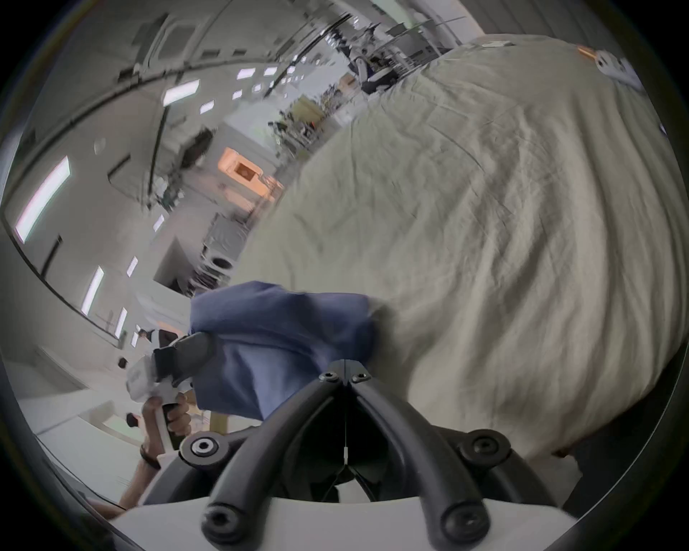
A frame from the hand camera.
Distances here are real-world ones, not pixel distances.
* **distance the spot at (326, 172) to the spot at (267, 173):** 7.211 metres
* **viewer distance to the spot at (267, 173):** 6.393 metres
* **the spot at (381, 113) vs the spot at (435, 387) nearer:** The spot at (435, 387)
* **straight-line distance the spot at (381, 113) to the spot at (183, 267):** 6.618 metres
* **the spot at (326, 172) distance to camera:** 0.608 metres
